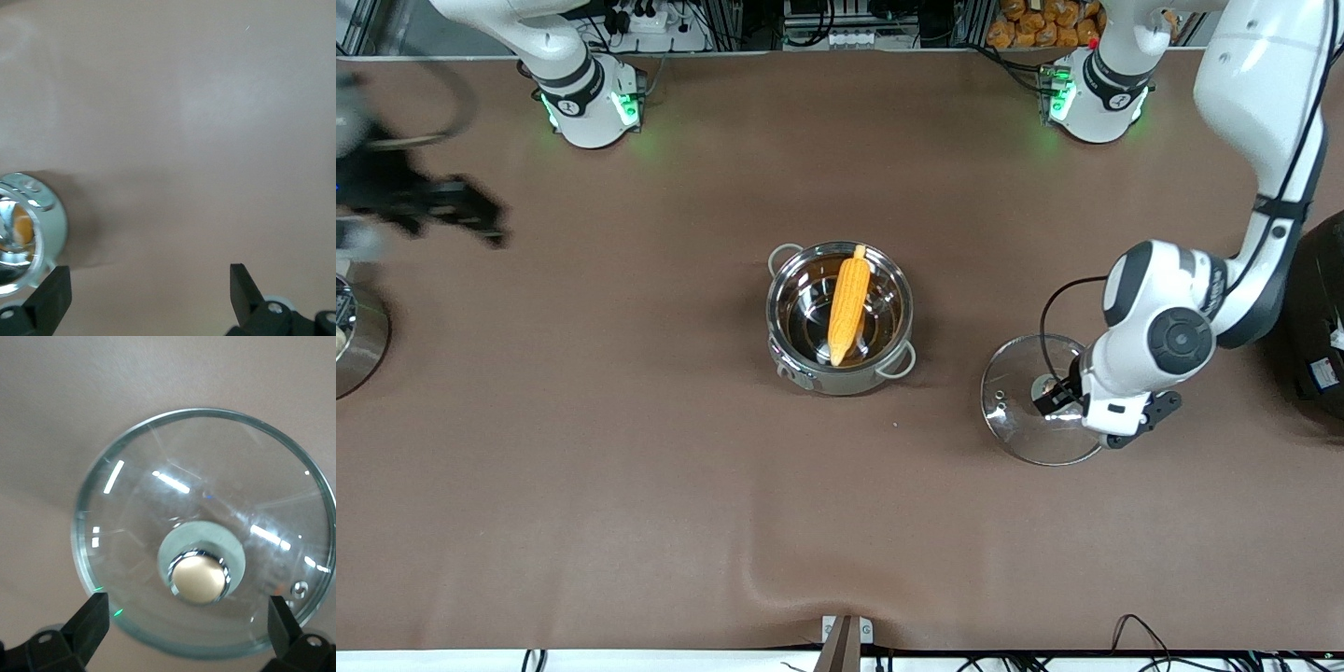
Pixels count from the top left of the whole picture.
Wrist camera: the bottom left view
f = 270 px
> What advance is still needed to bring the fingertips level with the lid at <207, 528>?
3.8 cm.
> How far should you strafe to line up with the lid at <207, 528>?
Right 1.1 cm.
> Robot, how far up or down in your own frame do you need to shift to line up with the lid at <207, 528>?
Up 4.4 cm.
